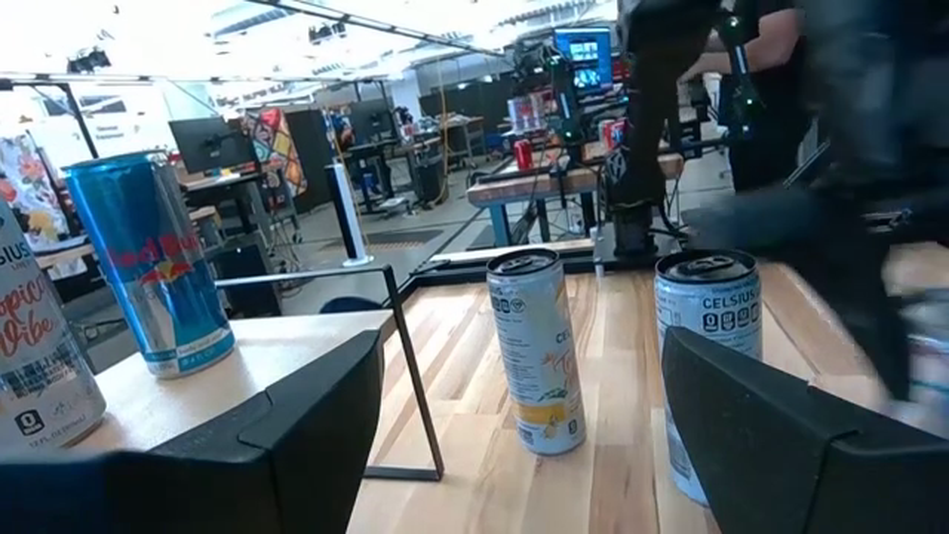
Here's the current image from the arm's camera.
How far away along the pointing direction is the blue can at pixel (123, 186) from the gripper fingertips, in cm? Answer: Approx. 17.1 centimeters.
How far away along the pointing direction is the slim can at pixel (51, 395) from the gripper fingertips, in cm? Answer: Approx. 10.4 centimeters.
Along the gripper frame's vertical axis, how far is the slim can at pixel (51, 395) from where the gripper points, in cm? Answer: Shift 8.4 centimeters down.
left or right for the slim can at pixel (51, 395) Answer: Left for the slim can at pixel (51, 395).
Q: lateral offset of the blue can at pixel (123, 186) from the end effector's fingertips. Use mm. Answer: 210 millimeters to the left.
